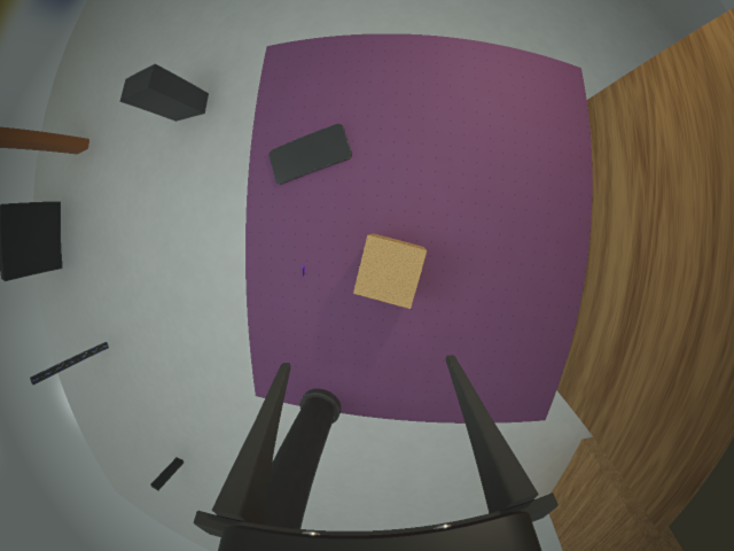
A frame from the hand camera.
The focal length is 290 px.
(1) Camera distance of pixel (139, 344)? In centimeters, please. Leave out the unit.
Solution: 163.0
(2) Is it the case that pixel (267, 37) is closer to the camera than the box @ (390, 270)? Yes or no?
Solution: no
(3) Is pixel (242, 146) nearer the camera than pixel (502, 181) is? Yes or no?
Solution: no
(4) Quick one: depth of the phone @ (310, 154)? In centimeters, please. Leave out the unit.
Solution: 47.9
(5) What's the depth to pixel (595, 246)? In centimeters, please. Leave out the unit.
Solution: 54.8
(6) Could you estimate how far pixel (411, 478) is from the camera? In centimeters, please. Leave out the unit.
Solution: 149.8
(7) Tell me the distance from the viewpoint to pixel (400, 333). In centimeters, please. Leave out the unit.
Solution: 52.3
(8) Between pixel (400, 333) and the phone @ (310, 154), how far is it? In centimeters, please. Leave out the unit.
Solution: 37.0
